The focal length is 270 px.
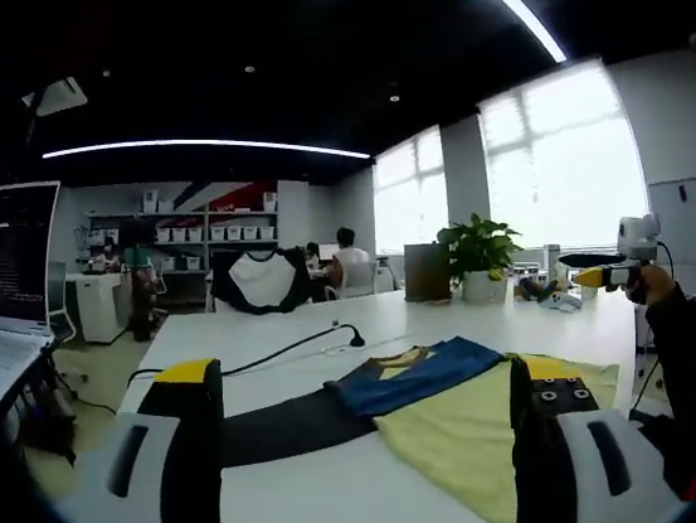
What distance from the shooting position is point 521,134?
207.1 centimetres

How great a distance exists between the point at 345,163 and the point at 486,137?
10.593ft

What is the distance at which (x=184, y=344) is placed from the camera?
59.4 cm

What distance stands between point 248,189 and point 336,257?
3.30 meters

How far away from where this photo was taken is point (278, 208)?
522.8 centimetres

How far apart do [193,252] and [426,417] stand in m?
5.24

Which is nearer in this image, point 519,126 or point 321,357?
point 321,357

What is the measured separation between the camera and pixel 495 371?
39.8 cm

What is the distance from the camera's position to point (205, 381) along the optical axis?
0.278 ft

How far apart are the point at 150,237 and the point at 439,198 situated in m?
4.01

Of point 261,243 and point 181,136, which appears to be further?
point 261,243

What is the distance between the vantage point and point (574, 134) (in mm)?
1533

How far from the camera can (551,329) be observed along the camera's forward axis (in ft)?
1.74

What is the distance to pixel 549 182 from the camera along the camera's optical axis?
6.241 ft

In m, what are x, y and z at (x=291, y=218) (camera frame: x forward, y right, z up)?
(5.337, -1.180, 0.872)

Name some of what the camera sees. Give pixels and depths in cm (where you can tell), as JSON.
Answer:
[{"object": "potted plant", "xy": [480, 247], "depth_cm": 99.3}, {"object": "dark grey sleeve", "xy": [277, 420], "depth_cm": 31.8}, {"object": "small stand", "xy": [356, 342], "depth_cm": 62.7}, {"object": "black-and-white shirt", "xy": [259, 279], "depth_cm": 115.6}, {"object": "yellow T-shirt", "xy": [461, 430], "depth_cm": 26.3}, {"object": "white table", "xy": [335, 499]}]

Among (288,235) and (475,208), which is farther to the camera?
(288,235)

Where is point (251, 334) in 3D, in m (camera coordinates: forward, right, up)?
(0.731, -0.290, -0.219)
